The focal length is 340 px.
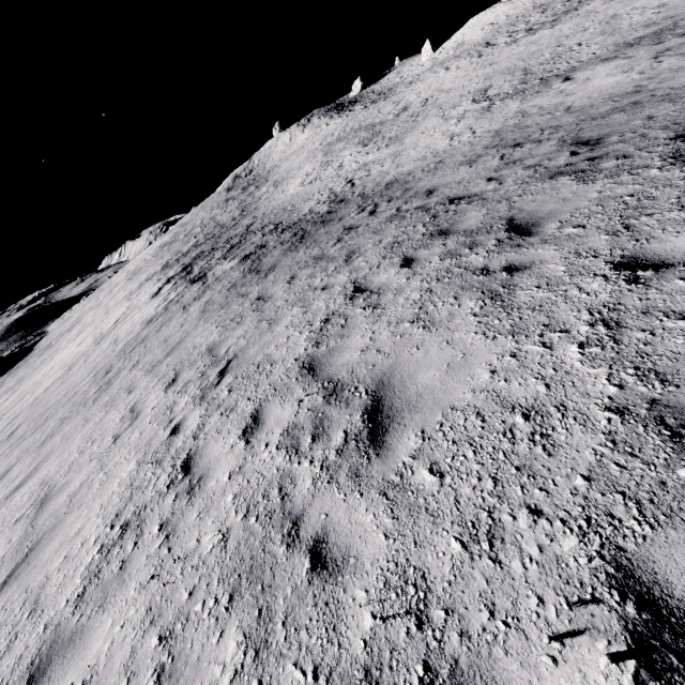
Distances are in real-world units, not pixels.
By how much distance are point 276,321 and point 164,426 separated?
296cm

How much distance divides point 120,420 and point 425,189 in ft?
35.4

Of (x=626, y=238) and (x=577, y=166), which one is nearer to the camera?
(x=626, y=238)

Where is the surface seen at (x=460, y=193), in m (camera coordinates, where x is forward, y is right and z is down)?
(8.88, 3.07, -3.87)

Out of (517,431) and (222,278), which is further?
(222,278)

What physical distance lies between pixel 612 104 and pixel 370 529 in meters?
12.7

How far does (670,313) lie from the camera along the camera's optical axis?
2859 millimetres

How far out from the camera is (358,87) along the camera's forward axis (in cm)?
6675

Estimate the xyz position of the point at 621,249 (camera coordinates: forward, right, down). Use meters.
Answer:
(3.86, 3.14, -1.04)

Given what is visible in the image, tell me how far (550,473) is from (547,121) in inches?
523

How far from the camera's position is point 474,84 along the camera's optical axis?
25.5 m

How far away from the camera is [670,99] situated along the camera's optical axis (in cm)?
755

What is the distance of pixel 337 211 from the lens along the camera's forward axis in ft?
51.4

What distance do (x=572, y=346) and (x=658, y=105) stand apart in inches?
334

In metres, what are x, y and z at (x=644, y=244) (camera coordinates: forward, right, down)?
(3.74, 3.30, -1.07)

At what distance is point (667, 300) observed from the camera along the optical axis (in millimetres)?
2982

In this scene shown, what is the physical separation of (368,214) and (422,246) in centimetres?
574

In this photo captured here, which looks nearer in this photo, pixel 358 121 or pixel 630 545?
pixel 630 545

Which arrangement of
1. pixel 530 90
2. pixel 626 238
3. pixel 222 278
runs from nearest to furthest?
pixel 626 238 → pixel 222 278 → pixel 530 90

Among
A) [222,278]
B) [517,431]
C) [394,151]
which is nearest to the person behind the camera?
[517,431]

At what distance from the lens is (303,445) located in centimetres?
382

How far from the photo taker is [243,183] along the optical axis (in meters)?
59.5

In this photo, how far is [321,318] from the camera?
640 cm
